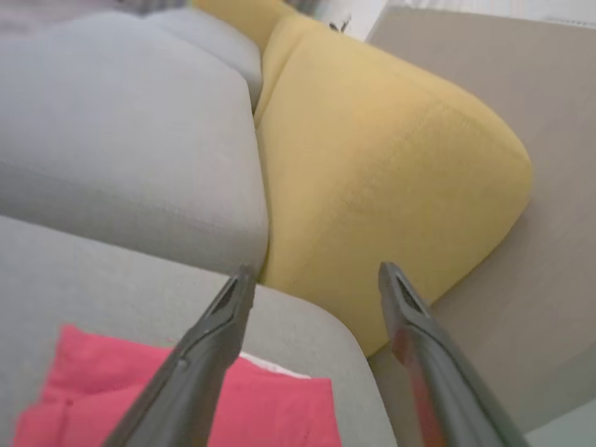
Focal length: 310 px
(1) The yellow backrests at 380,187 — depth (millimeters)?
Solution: around 411 millimeters
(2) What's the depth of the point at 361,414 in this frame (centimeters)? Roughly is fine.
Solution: around 31 centimeters
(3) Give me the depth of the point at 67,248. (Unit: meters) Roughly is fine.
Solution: around 0.32 meters
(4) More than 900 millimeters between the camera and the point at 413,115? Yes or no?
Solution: no
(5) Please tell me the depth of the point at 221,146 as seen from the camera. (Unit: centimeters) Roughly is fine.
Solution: around 72 centimeters
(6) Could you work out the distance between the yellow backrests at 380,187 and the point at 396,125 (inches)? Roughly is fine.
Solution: around 3 inches
